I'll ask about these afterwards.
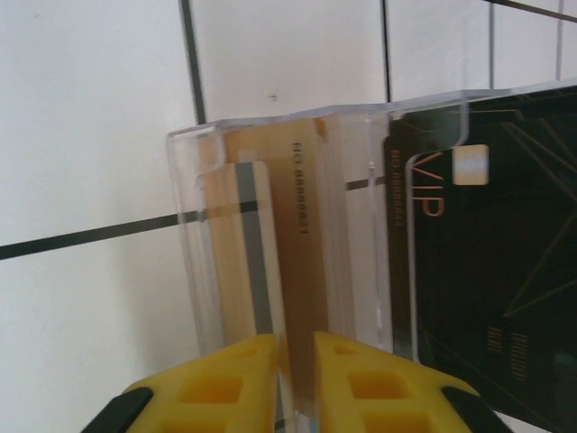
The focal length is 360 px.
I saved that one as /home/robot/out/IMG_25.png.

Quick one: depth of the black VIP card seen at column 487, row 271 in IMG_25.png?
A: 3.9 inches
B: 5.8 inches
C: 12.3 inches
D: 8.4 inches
A
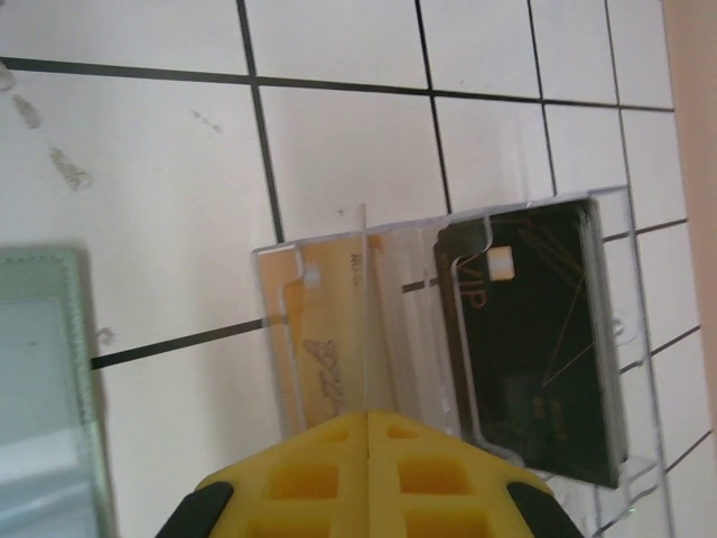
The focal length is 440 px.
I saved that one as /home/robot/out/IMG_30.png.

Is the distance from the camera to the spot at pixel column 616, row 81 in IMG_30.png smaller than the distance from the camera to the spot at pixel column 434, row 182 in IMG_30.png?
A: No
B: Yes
A
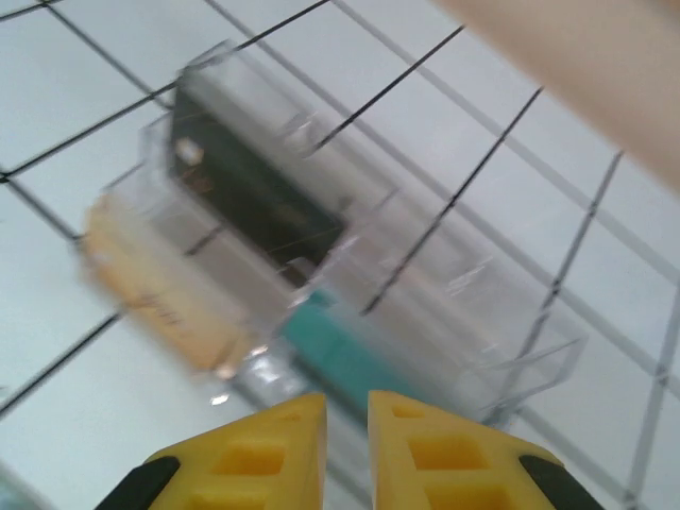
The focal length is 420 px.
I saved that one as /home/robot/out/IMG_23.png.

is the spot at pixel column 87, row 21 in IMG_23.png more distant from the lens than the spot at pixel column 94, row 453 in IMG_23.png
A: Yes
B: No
A
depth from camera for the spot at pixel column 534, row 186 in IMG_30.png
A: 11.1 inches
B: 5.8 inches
A
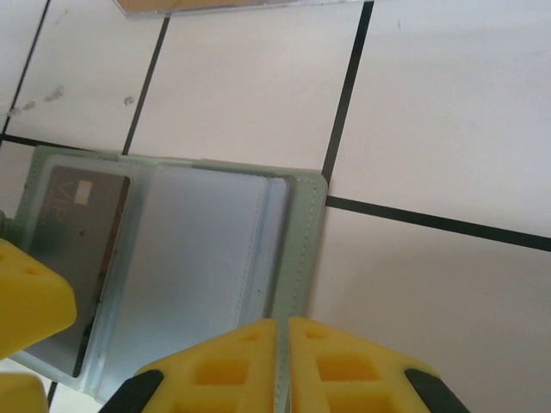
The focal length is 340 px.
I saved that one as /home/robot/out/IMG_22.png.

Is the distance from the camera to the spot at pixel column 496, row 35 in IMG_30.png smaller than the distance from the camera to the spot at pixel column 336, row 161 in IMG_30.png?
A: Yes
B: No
B
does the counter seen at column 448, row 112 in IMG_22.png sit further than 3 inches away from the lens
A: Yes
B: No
A
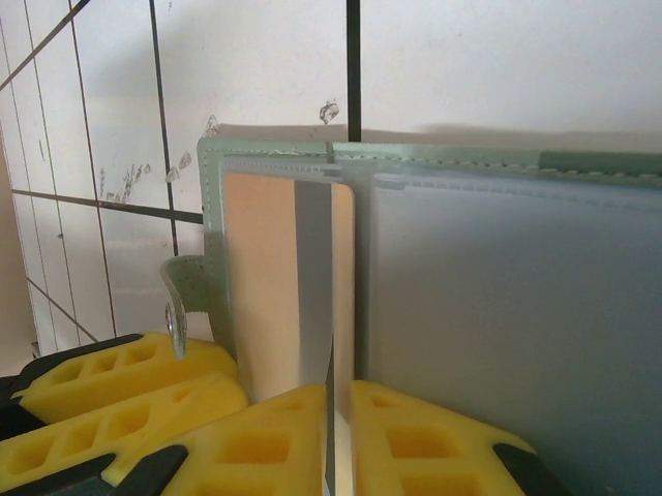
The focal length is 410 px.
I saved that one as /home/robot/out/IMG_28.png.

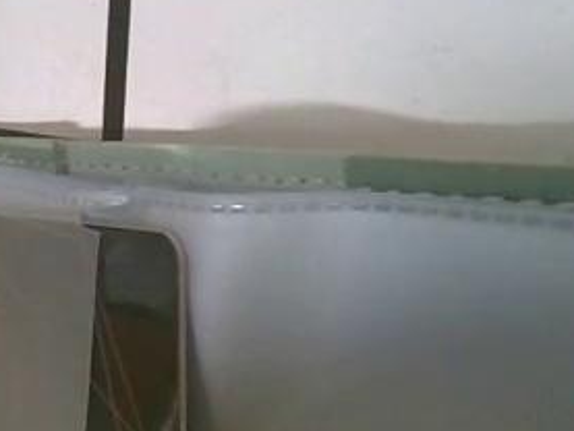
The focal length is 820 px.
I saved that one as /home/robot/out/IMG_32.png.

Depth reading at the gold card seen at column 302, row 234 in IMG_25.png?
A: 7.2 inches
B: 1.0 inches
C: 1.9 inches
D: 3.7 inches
D
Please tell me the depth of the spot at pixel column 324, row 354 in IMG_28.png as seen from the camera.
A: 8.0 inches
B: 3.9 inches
B
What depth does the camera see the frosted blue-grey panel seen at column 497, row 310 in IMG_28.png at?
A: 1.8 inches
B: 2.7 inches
B
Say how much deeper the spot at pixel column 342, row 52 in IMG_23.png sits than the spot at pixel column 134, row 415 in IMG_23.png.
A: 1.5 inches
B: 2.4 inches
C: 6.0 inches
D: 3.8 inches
C
